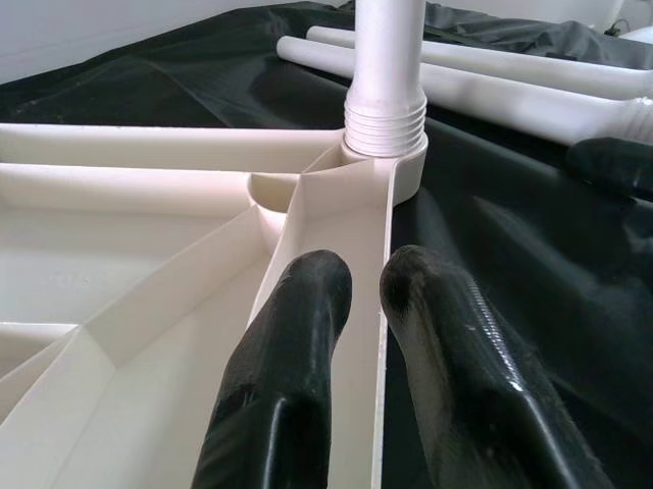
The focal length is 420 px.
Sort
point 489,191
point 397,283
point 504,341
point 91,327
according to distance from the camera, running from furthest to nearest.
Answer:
point 489,191 > point 91,327 > point 397,283 > point 504,341

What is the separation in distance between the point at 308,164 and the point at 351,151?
2.8 cm

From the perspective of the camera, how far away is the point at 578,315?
191mm

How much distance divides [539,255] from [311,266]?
0.18m

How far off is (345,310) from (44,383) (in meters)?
0.14

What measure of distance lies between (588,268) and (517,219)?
1.92 inches

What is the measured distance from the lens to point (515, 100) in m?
0.33

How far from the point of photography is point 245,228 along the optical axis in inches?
8.88

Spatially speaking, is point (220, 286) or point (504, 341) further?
point (220, 286)

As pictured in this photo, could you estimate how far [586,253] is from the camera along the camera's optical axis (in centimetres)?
22.1

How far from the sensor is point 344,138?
0.860ft

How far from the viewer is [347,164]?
26.0 cm

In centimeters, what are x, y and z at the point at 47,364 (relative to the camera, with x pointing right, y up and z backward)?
(-11.4, -4.9, -16.7)

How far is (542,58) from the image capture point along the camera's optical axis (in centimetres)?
35.6

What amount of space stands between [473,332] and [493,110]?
0.32m

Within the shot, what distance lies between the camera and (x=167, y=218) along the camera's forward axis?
0.872 ft

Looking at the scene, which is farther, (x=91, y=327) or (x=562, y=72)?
(x=562, y=72)

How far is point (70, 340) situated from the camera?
17.4cm

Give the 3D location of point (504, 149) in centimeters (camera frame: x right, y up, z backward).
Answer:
(13.0, 7.0, -30.7)

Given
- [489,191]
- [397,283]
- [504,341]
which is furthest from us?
[489,191]

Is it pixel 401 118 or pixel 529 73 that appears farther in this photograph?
pixel 529 73

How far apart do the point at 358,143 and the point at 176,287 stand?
13.3 centimetres

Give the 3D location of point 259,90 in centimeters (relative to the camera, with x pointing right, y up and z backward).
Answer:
(-7.0, 15.5, -42.0)
